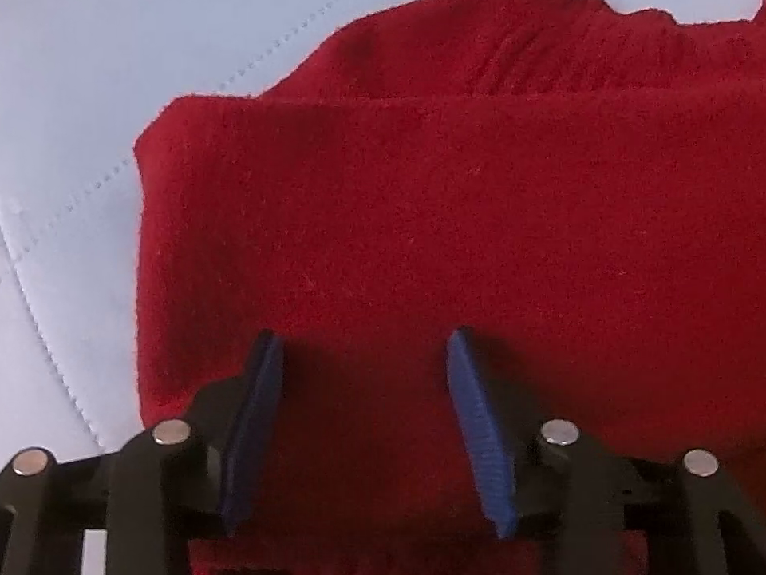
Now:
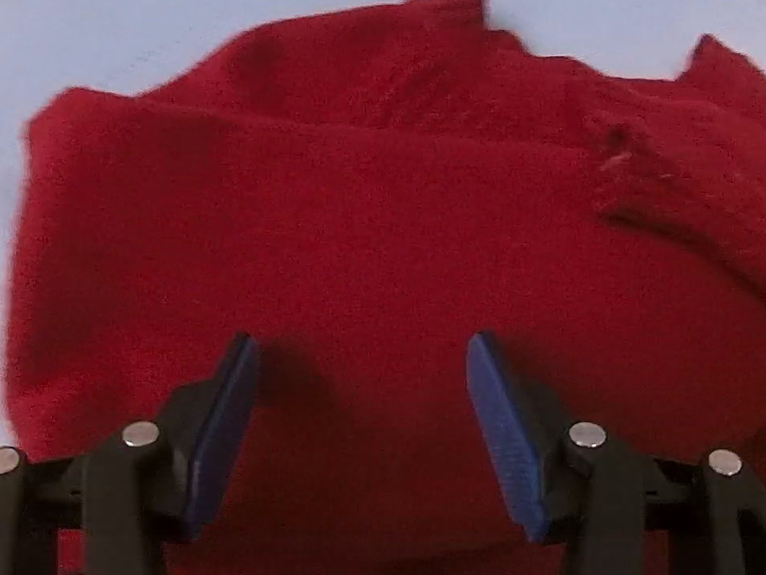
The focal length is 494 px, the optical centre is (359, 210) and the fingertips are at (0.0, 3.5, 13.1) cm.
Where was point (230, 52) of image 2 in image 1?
[334, 46]
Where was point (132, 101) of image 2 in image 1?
[247, 101]
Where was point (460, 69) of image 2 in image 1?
[553, 33]
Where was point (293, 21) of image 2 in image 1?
[390, 10]
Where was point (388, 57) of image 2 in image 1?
[484, 30]
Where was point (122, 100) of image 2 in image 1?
[236, 101]
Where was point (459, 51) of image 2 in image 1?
[549, 17]
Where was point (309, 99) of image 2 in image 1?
[413, 78]
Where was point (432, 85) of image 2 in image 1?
[527, 50]
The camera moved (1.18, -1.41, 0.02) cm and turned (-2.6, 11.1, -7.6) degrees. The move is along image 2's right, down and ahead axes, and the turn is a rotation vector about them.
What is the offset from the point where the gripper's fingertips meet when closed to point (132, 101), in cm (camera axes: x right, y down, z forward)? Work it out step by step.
Same point in image 1: (247, 101)
Lens distortion: large, but it mostly cancels out here
Without the rotation = (247, 101) rotated by (2.6, -11.1, 7.6) degrees = (157, 48)
Parallax in y = 48 − 101 = -53 px
Pixels from centre = 48 − 210 = -162 px
Depth = (focal length × move down − pixels from centre × move ahead) / parallax = (494 × (-1.41) − (-162) × 0.02) / (-53) = (-696.54 − (-3.24)) / (-53) = -693.3 / (-53) = 13.1 cm
Right of the camera ≈ -6.6 cm
Down from the camera ≈ -3.2 cm
Offset = (right, down, depth) − fingertips = (-6.6, -3.2, 13.1) − (0.0, 3.5, 13.1) = (-6.6, -6.7, 0.0) cm
If I closed now, would that point be between the fingertips? no
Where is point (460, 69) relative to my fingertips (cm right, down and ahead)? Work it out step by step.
Same point in image 1: (553, 33)
Lens distortion: too large to triangulate
Depth by eye ≈ 17.7 cm
Right of the camera ≈ 3.8 cm
Down from the camera ≈ -5.3 cm
Offset = (right, down, depth) − fingertips = (3.8, -5.3, 17.7) − (0.0, 3.5, 13.1) = (3.8, -8.8, 4.6) cm
If I closed now, would that point be between the fingertips? no
